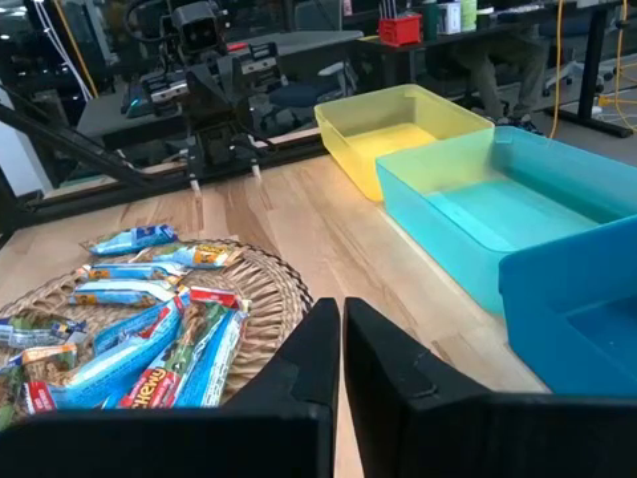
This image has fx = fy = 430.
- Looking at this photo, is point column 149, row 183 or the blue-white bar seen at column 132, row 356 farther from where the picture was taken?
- Point column 149, row 183
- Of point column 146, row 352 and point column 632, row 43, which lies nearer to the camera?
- Point column 146, row 352
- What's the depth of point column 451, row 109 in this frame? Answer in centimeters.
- 64.8 cm
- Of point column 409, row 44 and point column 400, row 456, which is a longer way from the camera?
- Point column 409, row 44
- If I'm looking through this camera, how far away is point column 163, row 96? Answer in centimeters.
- 56.3 cm
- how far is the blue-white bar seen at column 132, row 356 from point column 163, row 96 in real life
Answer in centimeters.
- 38.2 cm
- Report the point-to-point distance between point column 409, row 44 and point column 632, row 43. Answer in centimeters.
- 252.6 cm
